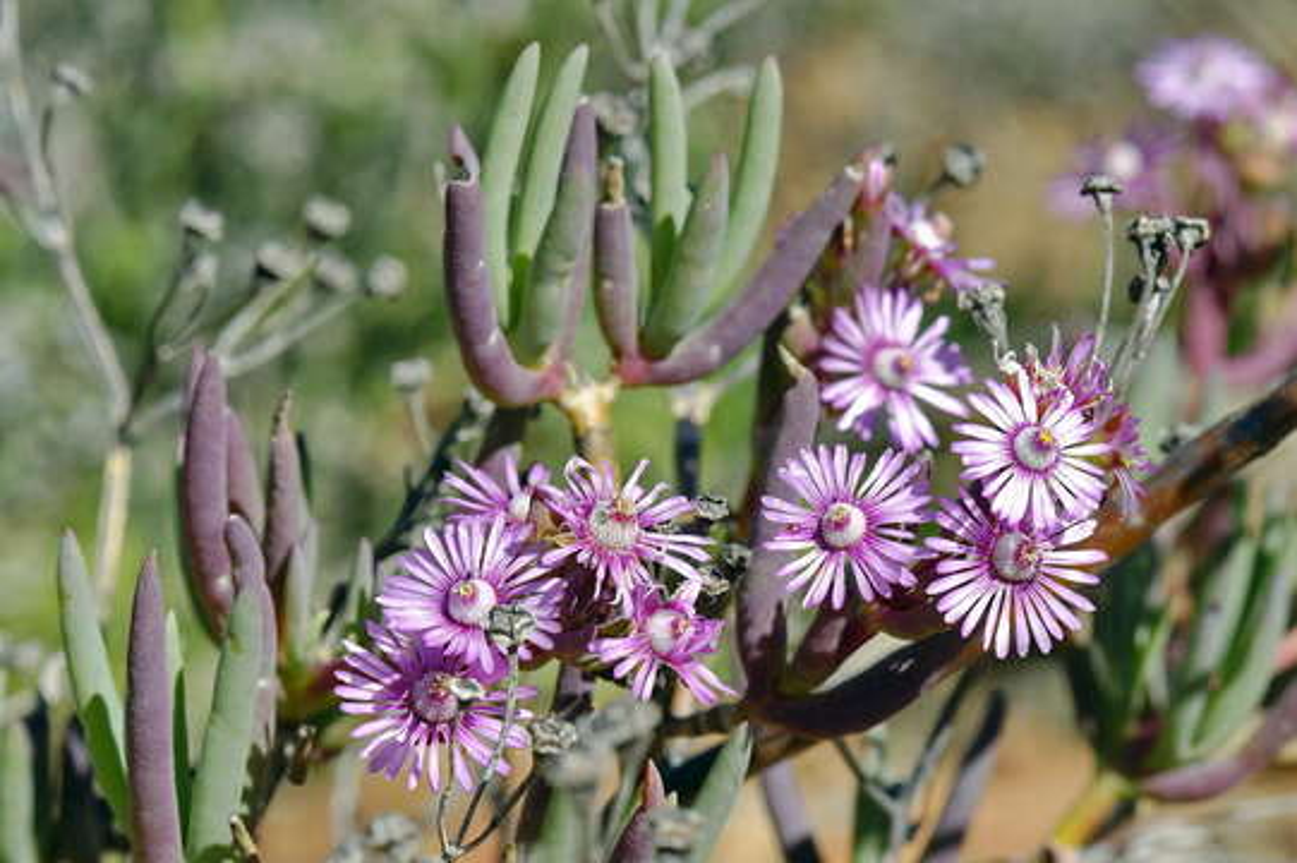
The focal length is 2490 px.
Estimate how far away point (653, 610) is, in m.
0.23
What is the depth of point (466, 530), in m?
0.23
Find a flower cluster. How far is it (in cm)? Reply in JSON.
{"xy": [998, 447], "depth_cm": 22.1}
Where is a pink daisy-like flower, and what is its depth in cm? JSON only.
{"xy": [423, 710], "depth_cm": 22.4}
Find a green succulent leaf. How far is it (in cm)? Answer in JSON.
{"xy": [92, 679], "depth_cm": 24.1}
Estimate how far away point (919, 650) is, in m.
0.23
